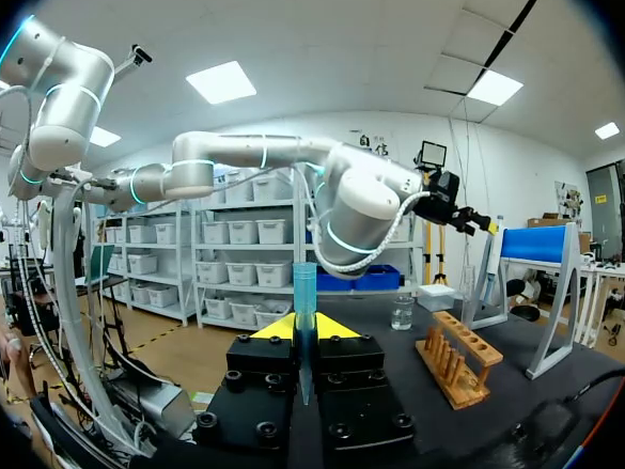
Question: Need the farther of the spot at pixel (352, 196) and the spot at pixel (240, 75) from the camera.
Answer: The spot at pixel (240, 75).

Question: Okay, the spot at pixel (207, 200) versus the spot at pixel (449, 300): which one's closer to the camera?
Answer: The spot at pixel (449, 300).

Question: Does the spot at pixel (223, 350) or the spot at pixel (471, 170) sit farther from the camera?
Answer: The spot at pixel (471, 170).

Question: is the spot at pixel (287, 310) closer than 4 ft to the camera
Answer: No.

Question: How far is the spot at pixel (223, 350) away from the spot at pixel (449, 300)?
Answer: 6.1 ft.

